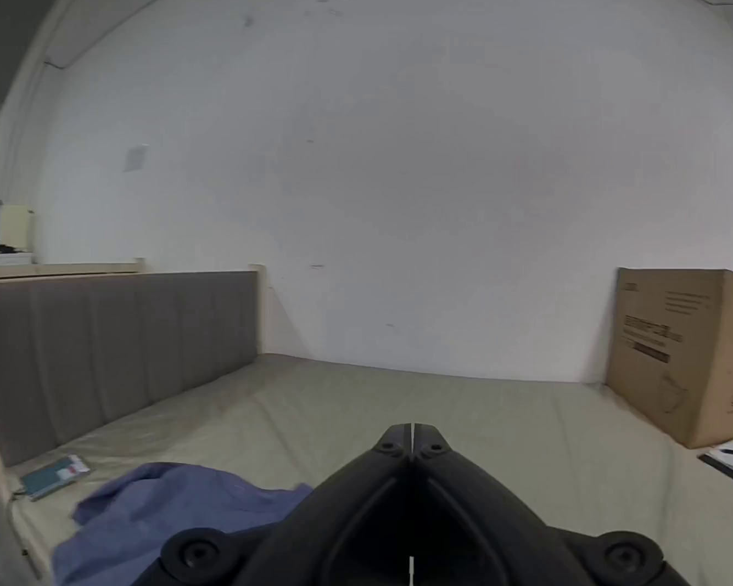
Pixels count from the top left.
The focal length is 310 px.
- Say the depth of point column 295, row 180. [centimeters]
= 129.5
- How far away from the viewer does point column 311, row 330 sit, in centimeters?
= 132.3
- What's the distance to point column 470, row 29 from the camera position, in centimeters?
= 106.0
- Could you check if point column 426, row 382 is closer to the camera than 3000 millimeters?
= yes
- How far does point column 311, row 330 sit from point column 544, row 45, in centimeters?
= 169.6
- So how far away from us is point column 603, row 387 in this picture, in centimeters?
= 96.8
